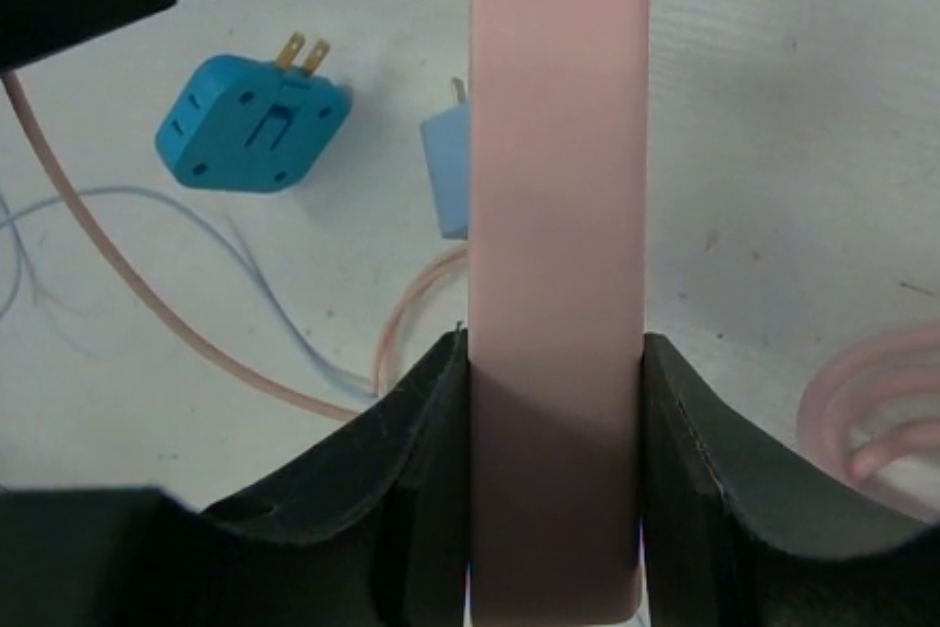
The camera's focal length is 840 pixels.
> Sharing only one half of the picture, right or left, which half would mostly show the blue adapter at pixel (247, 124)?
Left
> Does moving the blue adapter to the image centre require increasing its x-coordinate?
Yes
